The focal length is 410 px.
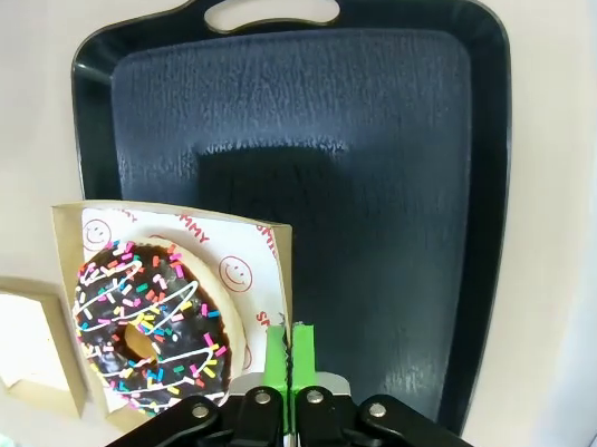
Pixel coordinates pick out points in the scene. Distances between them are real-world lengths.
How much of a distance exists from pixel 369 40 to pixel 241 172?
0.396 ft

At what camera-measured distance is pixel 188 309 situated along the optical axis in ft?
0.500

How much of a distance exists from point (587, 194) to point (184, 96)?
0.959ft

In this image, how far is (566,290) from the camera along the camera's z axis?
260mm

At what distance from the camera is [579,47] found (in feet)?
0.693

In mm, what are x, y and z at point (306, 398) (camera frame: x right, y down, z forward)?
(2, 47, 102)

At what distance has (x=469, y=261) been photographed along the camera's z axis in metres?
0.260

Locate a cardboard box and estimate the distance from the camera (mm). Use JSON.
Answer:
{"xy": [256, 256], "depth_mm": 157}

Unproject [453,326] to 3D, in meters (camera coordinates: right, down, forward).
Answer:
(0.115, 0.075, 0.277)

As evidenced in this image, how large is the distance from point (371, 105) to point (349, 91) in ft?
0.052

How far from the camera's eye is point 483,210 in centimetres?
24.2

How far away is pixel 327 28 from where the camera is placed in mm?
235

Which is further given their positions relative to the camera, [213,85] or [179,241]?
[213,85]

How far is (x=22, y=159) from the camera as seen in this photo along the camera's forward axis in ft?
0.964

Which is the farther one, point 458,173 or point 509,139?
point 458,173

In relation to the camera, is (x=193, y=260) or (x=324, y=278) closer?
(x=193, y=260)

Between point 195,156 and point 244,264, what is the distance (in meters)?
0.138

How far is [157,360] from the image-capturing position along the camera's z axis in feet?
0.523
